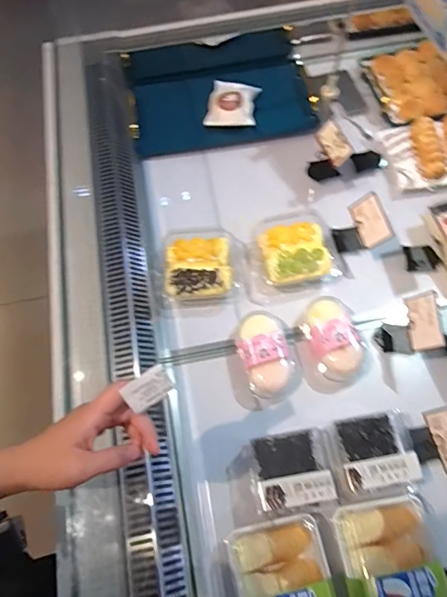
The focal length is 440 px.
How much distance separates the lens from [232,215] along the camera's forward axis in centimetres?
90.2

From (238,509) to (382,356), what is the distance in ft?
1.12

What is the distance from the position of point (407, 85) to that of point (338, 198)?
0.32m

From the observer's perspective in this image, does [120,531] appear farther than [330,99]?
No

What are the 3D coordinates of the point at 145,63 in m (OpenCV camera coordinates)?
(-0.176, -0.531, 0.998)

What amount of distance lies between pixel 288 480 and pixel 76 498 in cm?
28.3

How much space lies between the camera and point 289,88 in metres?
1.00

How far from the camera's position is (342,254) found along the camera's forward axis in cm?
82.9

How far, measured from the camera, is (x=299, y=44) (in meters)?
1.03

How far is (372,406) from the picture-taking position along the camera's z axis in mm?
715

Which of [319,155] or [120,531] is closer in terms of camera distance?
[120,531]

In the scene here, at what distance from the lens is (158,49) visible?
99.3cm

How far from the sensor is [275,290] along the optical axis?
0.80 meters

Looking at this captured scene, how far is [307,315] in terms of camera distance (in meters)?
0.75

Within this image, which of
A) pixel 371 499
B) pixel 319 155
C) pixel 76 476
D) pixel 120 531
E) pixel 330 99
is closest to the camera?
pixel 76 476

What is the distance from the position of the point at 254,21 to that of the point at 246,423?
876mm

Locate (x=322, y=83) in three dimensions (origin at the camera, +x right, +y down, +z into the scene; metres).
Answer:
(0.228, -0.494, 1.015)

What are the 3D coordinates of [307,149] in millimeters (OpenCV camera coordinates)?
(175, -309, 918)

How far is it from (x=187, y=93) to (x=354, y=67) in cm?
39.6

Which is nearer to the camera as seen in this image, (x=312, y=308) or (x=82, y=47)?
(x=312, y=308)

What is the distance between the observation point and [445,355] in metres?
0.75

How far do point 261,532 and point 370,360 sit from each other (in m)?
0.32

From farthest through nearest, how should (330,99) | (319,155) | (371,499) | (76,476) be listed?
(330,99)
(319,155)
(371,499)
(76,476)
